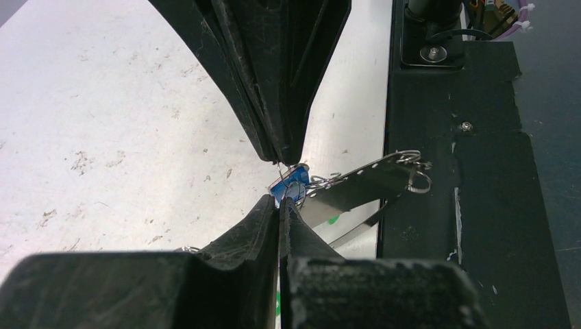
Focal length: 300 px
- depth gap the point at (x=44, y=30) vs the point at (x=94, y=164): 17.3 cm
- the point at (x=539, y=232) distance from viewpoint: 24.3 cm
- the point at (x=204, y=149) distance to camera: 33.9 cm
